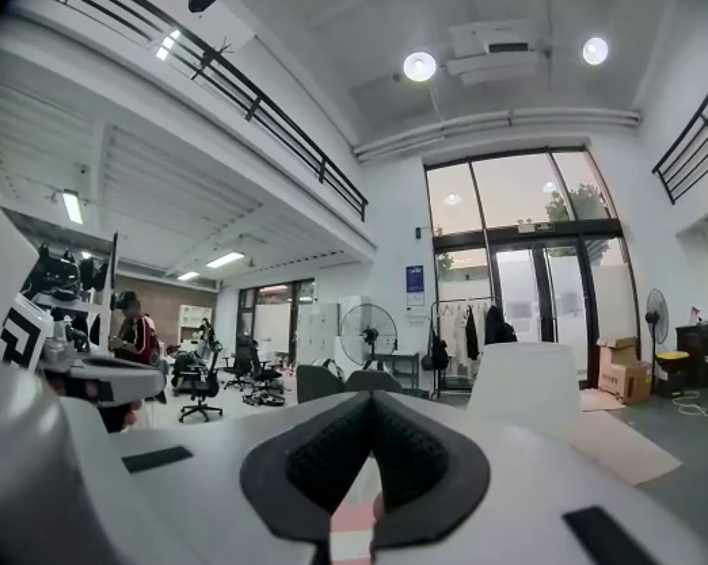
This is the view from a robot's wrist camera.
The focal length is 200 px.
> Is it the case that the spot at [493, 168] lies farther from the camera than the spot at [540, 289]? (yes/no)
yes
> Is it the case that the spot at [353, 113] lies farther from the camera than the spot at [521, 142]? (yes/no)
yes
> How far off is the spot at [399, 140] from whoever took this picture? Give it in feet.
11.7
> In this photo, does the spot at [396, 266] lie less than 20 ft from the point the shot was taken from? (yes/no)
yes
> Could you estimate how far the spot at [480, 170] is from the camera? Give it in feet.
10.9
